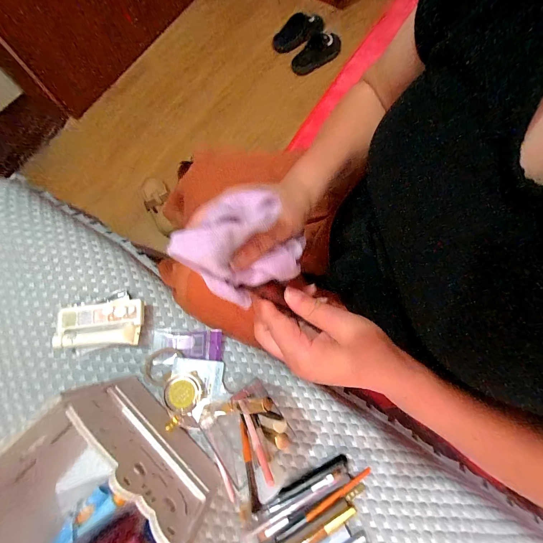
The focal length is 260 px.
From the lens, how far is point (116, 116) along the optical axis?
3.313 ft

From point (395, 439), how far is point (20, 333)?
21.93 inches

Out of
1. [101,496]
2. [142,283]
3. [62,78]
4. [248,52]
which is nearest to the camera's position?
[101,496]

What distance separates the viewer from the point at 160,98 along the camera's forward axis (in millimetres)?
1040

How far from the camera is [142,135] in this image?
3.452 feet

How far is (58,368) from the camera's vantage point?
0.369 meters

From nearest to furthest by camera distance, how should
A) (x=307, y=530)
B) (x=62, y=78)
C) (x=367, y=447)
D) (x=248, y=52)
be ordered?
(x=307, y=530)
(x=367, y=447)
(x=62, y=78)
(x=248, y=52)

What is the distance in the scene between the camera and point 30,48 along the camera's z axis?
0.815 meters

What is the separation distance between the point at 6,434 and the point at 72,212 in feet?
1.256

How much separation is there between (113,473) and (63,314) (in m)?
0.234

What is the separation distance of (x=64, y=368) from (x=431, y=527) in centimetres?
52.6

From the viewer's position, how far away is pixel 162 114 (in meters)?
1.062

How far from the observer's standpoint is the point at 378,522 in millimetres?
325

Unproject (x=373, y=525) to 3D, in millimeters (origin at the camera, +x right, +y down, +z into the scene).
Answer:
(126, 313, 323)

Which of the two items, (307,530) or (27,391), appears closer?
(307,530)

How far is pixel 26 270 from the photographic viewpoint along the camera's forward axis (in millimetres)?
404

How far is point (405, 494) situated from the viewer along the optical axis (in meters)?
0.340

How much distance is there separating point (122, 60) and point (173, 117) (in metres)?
0.311

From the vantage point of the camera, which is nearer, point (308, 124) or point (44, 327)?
point (44, 327)

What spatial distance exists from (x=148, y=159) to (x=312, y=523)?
116.9cm

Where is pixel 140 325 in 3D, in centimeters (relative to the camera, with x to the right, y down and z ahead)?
(-18.5, 7.6, 37.1)

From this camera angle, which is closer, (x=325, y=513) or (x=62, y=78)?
(x=325, y=513)

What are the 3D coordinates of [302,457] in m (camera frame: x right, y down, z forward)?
(0.041, 0.246, 0.347)
